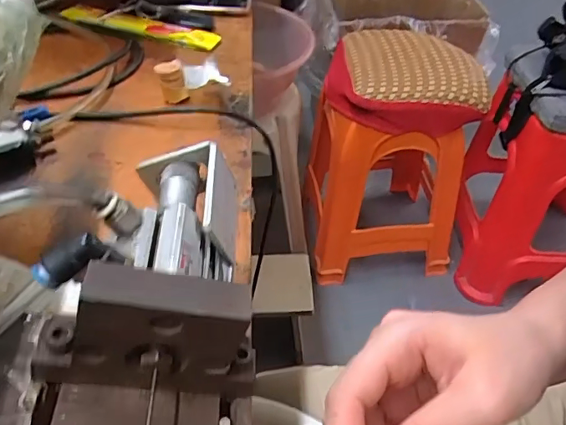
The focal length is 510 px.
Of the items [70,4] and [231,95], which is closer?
[231,95]

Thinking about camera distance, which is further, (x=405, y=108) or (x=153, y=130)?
(x=405, y=108)

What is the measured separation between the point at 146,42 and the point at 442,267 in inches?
37.01

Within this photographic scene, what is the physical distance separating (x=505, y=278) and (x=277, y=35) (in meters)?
0.79

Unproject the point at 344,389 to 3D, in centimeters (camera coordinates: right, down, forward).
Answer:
(2.5, 7.2, 20.8)

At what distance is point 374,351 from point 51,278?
0.457 ft

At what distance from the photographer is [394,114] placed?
0.98 m

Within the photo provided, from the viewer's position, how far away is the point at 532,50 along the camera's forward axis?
3.501 feet

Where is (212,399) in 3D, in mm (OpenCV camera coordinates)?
(-36, 96, 265)

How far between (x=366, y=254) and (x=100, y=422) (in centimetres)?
103.2

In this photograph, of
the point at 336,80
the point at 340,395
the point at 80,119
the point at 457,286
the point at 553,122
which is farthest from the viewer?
the point at 457,286

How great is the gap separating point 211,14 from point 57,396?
0.54 meters

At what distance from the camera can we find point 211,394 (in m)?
0.27

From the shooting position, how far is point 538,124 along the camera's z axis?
0.98 meters

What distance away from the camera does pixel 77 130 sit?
47.3 centimetres

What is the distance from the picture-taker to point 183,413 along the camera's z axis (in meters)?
0.26

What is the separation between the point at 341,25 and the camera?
1351mm

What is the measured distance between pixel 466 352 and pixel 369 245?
1.01 m

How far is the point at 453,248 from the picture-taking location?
4.108 ft

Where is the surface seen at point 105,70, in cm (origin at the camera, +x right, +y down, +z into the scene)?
(-18.2, -14.6, 53.6)

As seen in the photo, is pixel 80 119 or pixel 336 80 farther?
pixel 336 80

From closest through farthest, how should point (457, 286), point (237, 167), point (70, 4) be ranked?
point (237, 167), point (70, 4), point (457, 286)

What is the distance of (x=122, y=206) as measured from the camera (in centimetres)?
25.3
